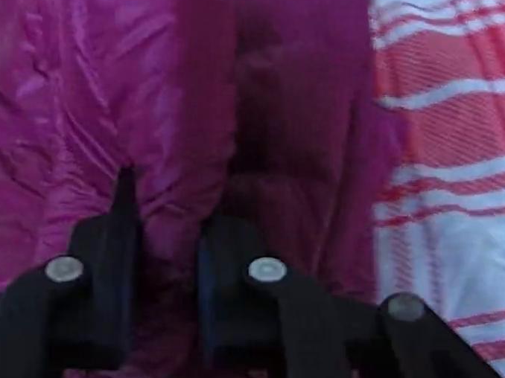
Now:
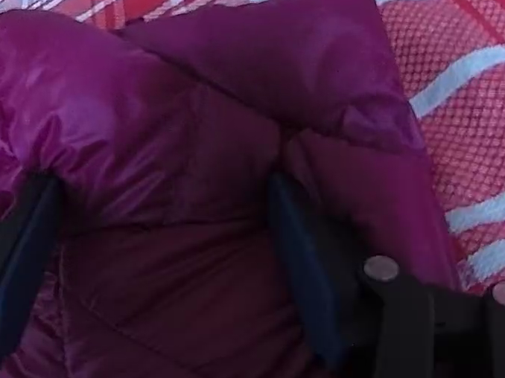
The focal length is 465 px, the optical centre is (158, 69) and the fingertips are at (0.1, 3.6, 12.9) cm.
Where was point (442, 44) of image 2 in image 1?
[449, 67]
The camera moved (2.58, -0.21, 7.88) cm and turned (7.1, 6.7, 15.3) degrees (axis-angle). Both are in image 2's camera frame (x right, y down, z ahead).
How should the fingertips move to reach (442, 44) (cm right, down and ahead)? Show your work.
Same point in image 1: (449, 67)
Lens distortion: too large to triangulate
Depth by eye ~ 12.1 cm
Right of the camera ~ 8.6 cm
Down from the camera ~ -0.8 cm
Offset = (right, down, depth) - fingertips = (8.6, -0.8, 12.1) - (0.1, 3.6, 12.9) = (8.5, -4.4, -0.8) cm
If I closed now, would that point be between the fingertips? no
